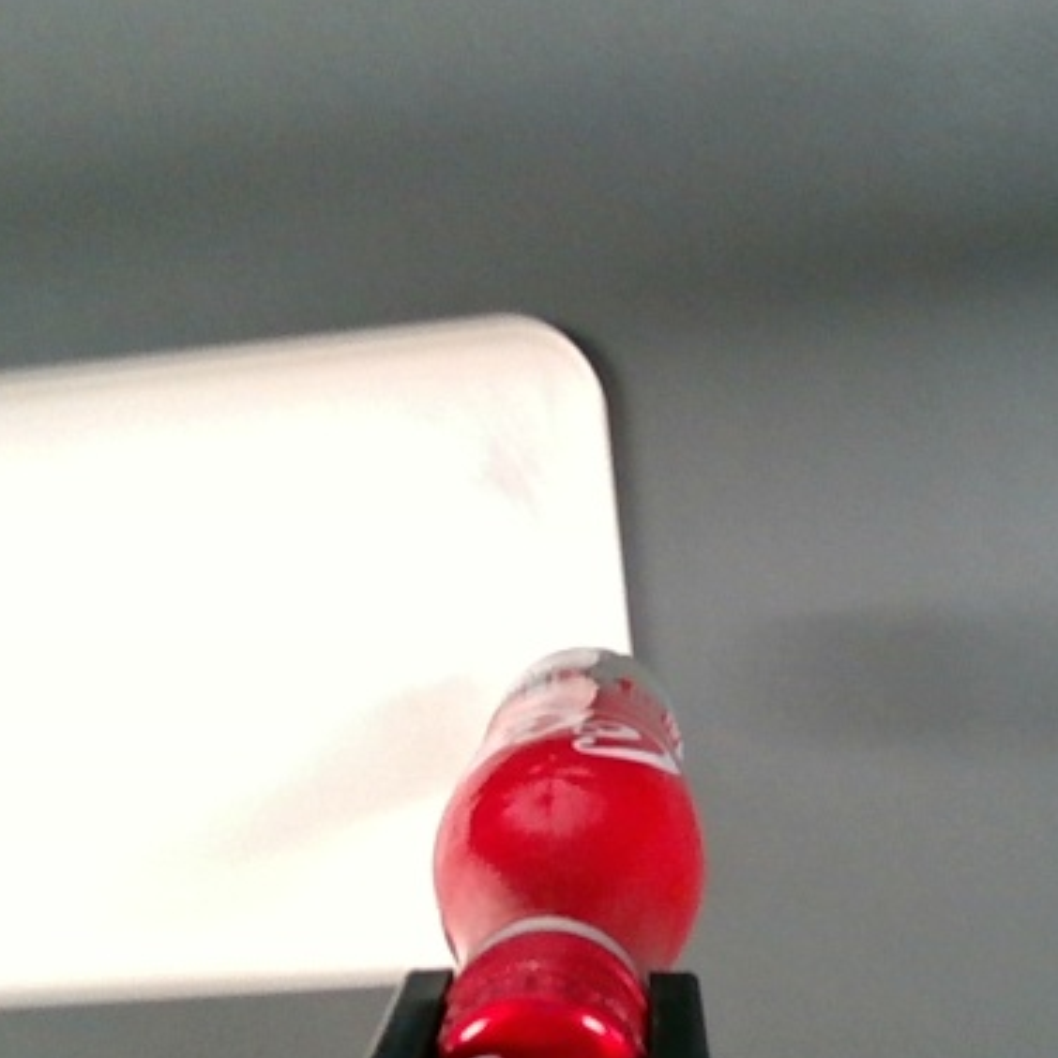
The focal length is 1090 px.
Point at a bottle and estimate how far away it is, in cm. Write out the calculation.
Position in the image: (569, 845)
Edge pixels: (443, 918), (693, 918)
Size in pixels = 693 - 443 = 250 px
True size ≈ 4.3 cm
Distance from the camera = focal length · true size / size in pixels = 1090 · 4.3 / 250 = 18.7 cm
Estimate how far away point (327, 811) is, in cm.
46.7
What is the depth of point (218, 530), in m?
0.441
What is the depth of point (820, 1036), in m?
0.484
